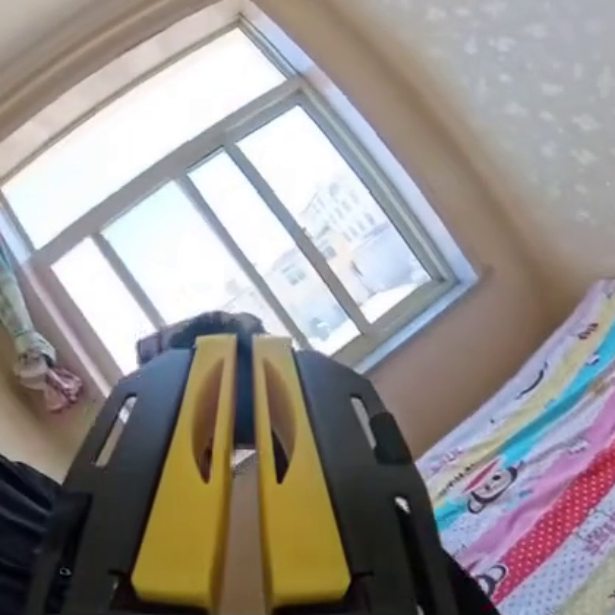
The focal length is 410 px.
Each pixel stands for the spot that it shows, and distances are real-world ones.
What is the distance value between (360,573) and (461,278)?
2086 millimetres

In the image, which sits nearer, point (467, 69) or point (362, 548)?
point (362, 548)

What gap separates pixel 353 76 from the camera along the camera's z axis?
184.0 cm

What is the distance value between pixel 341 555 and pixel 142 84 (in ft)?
8.103

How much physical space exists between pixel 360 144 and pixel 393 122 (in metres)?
0.218

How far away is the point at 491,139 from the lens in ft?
5.354

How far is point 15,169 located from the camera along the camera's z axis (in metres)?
1.840

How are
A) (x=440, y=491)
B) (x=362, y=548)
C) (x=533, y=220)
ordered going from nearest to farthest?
1. (x=362, y=548)
2. (x=440, y=491)
3. (x=533, y=220)

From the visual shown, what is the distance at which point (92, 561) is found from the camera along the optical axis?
53 millimetres

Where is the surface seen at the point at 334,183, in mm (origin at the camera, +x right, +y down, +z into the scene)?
(147, -623, 2041)

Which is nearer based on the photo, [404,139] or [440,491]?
[440,491]

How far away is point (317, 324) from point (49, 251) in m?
1.390

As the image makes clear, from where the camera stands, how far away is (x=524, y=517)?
2.733 ft

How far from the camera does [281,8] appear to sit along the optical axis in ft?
6.061

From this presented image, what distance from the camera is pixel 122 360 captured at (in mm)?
1746

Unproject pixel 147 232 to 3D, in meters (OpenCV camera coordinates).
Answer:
(-0.769, -0.380, 1.877)

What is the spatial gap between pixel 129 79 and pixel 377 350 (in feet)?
6.356

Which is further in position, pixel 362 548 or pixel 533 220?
pixel 533 220

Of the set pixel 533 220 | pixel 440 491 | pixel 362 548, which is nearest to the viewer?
pixel 362 548

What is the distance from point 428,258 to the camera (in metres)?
2.054

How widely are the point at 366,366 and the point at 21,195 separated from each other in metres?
2.010

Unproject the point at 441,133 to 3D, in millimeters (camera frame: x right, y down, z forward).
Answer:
(658, -829, 1857)

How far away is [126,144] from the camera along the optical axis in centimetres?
193.1
